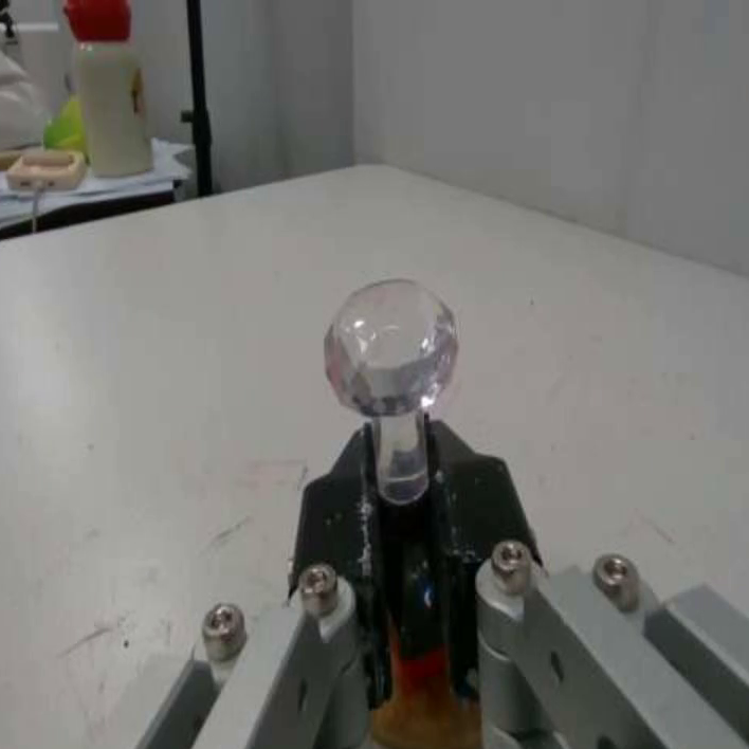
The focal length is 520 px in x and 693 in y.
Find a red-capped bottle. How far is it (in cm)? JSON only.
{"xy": [107, 89], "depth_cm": 70.3}
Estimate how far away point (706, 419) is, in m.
0.232
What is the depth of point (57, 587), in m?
0.161
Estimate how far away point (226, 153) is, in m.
0.923
